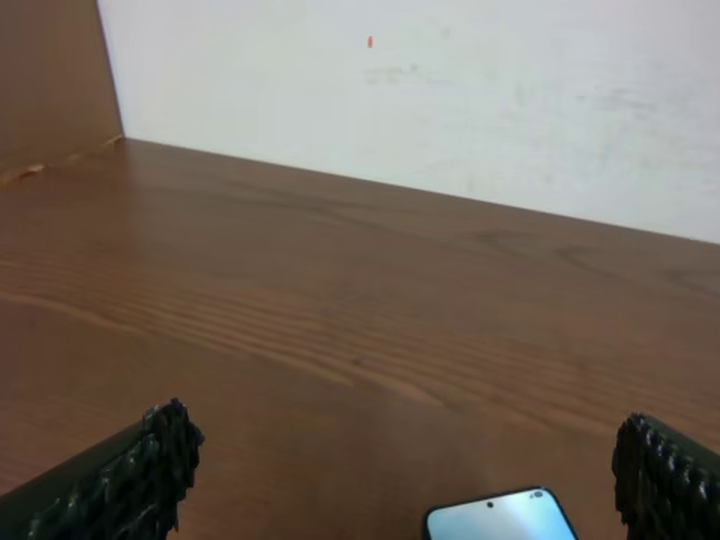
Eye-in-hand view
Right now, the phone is 19 centimetres from the gripper tips.
